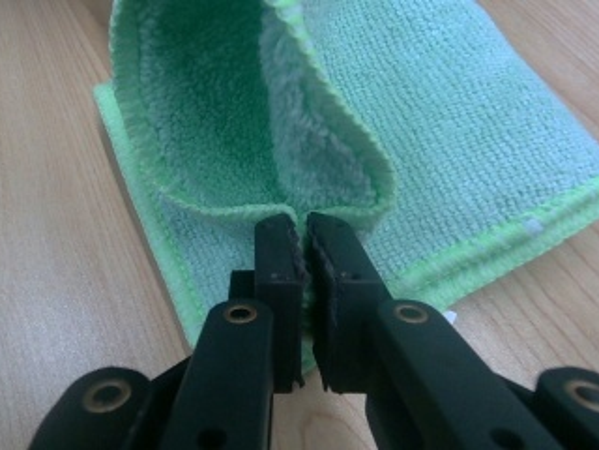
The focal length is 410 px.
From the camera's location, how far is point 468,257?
9.6 centimetres

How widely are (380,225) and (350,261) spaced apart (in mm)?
23

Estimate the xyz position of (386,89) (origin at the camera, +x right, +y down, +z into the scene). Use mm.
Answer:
(23, -37, 113)

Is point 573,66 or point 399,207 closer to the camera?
point 399,207

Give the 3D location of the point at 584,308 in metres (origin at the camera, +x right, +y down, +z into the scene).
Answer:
(0.081, 0.024, 0.123)

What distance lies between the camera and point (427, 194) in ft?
0.329

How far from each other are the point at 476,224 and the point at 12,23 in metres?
0.212

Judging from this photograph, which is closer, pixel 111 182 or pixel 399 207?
pixel 399 207

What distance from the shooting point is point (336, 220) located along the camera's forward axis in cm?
9.5

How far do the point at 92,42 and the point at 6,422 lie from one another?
0.150 metres

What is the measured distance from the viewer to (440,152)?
0.103 metres

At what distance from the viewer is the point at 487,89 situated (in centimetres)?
10.9

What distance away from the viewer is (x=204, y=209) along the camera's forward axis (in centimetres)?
9.7

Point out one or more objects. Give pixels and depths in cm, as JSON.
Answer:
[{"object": "cloth", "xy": [446, 120], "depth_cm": 10.6}]

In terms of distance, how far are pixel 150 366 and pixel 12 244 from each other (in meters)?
0.066

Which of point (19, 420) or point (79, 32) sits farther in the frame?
point (79, 32)

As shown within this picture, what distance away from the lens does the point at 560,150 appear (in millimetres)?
102

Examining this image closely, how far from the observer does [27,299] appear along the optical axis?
0.122 m
